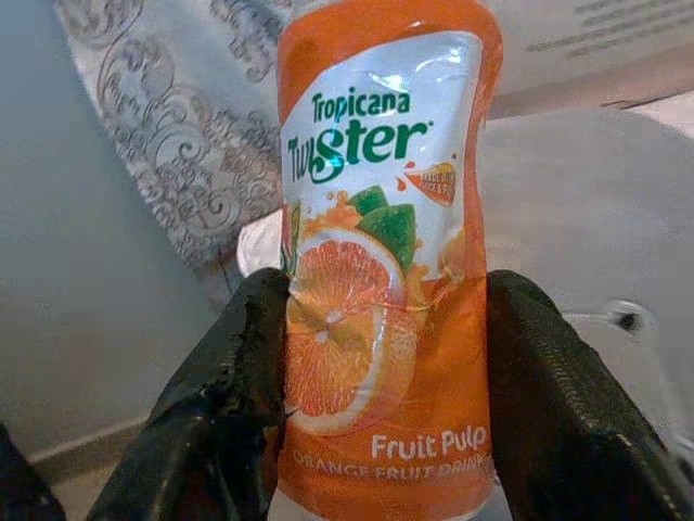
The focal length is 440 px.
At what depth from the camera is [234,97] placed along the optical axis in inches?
23.41

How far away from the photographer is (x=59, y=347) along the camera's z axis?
847 millimetres

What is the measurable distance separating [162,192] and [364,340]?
1.905ft

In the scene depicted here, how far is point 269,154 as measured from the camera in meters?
0.63

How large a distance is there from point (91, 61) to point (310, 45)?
24.24 inches

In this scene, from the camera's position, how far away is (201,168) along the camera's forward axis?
594 mm

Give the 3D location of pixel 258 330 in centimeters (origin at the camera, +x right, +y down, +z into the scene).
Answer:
(-1.5, 1.3, 7.5)

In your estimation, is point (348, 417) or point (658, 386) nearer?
point (348, 417)

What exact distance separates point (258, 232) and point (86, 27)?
1.116ft

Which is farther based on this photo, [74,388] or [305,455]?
[74,388]

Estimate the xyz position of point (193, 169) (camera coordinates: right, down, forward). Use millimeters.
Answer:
(-203, -114, 591)

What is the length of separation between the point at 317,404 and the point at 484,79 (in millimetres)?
65

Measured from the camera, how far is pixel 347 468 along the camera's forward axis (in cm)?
7.3

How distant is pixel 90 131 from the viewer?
0.65 meters

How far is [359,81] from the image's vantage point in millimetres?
79

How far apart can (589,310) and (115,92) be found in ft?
1.99

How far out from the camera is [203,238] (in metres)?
0.61

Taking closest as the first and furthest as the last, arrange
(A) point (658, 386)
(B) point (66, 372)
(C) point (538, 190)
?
(A) point (658, 386), (C) point (538, 190), (B) point (66, 372)

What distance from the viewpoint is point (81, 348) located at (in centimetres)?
85.4

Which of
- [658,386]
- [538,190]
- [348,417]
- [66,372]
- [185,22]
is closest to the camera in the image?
[348,417]

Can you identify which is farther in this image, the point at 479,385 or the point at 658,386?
the point at 658,386

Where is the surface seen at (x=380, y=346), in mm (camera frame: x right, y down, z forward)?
(6, 15, 73)
